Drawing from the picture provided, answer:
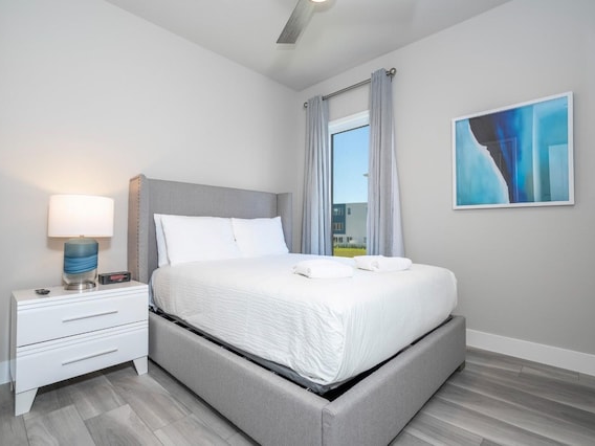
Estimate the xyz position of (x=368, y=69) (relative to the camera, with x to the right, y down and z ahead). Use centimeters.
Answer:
(77, -166, 341)

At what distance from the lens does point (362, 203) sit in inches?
144

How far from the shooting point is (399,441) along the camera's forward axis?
4.81 feet

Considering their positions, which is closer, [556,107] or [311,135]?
[556,107]

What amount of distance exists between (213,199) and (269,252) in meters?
0.78

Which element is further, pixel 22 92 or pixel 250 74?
pixel 250 74

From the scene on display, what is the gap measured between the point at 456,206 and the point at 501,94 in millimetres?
969

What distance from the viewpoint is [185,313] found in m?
1.98

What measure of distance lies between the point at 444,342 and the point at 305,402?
107 cm

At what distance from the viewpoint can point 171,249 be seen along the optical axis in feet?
8.16

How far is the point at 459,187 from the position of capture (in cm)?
275

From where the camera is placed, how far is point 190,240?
2.57 m

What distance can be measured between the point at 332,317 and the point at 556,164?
7.25 feet

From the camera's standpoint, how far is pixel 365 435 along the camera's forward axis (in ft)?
4.03

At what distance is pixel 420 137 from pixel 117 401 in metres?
3.10

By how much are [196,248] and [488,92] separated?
108 inches

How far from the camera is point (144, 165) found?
2.82 metres

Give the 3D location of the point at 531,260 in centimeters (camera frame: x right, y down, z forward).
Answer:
(180, 29, 240)

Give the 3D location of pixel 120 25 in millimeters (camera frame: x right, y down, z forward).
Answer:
(-1466, -1643, 2666)

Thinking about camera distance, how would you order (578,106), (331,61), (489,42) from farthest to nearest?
(331,61)
(489,42)
(578,106)

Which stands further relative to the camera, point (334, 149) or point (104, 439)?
point (334, 149)

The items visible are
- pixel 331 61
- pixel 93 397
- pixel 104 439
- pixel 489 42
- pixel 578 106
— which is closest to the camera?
pixel 104 439

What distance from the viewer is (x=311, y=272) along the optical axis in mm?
1659
